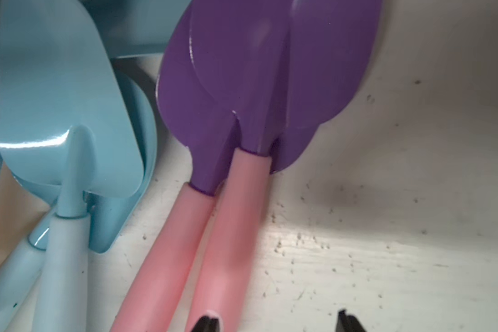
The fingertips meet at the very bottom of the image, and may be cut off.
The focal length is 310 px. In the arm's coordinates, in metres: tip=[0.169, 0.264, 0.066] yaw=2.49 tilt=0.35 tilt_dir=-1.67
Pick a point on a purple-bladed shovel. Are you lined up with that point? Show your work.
Purple-bladed shovel: pixel (286, 8)
Spot straight below the gripper: (298, 245)
Error right in the picture ≈ -0.004 m
Error up in the picture ≈ 0.098 m
Picture right, in the arm's axes = (cos(yaw), sin(yaw)) = (cos(2.49), sin(2.49)) = (-0.795, 0.606)
Picture up, in the arm's axes = (-sin(yaw), cos(yaw)) = (-0.606, -0.795)
Move = error right × picture right + error up × picture up = -0.004 × (-0.795, 0.606) + 0.098 × (-0.606, -0.795) = (-0.056, -0.080) m
Goal = tip + move = (0.169, 0.264) + (-0.056, -0.080) = (0.113, 0.184) m
Length of the move = √((-0.056)² + (-0.080)²) = 0.098 m
Lined up (within 0.02 m)? 0.098 ≥ 0.02, so no
